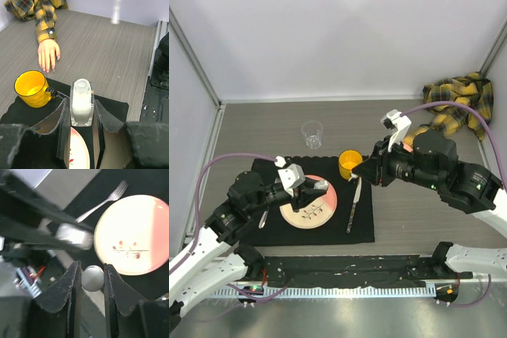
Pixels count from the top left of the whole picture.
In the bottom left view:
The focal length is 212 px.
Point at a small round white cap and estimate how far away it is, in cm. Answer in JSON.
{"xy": [92, 278], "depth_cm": 12.5}
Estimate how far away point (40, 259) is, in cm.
59.3
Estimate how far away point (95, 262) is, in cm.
54.8
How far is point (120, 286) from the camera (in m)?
0.097
